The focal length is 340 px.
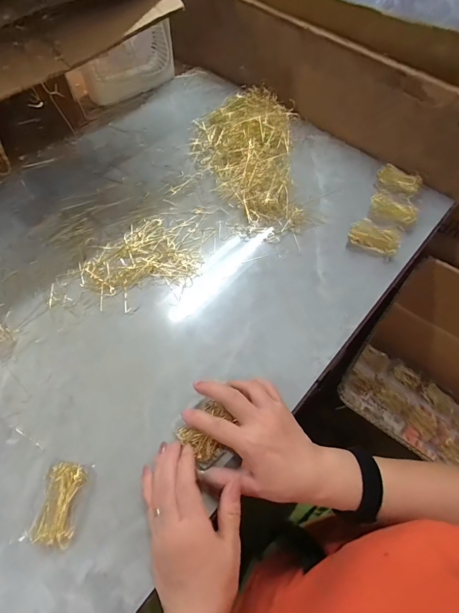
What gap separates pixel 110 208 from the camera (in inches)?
21.49

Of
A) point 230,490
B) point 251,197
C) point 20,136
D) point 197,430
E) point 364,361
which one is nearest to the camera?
point 230,490

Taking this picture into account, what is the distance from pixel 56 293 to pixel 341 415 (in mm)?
493

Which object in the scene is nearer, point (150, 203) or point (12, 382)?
point (12, 382)

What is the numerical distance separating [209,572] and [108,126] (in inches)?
27.93

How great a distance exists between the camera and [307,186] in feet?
2.034

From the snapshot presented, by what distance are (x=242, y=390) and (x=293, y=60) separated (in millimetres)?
603

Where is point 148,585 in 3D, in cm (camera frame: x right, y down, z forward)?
(-7.6, 26.0, 31.8)

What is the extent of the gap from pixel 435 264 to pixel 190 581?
0.598 m

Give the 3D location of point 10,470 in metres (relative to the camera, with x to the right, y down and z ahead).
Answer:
(-0.231, 0.173, 0.359)

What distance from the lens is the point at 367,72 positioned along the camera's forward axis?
56.6 cm

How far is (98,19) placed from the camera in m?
0.421

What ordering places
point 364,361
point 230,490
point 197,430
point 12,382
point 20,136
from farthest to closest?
1. point 364,361
2. point 20,136
3. point 12,382
4. point 197,430
5. point 230,490

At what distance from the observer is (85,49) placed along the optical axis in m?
0.410

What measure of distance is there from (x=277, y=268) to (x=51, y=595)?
0.437 metres

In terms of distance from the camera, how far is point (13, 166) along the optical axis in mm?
582

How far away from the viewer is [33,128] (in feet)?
2.121

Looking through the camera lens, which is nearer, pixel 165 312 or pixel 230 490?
pixel 230 490

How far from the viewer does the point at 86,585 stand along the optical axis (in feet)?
1.027

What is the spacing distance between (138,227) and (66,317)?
0.174 meters

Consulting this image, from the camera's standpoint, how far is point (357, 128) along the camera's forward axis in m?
0.707

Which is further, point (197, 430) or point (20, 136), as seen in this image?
point (20, 136)

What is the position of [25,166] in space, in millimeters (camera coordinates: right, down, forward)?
(-349, -238, 583)
